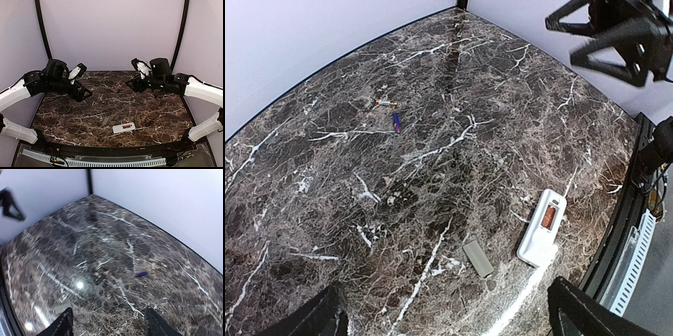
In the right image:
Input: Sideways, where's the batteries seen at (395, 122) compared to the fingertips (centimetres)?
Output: About 9.2 centimetres left.
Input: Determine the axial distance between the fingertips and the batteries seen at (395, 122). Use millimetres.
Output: Roughly 367 millimetres ahead of the tips.
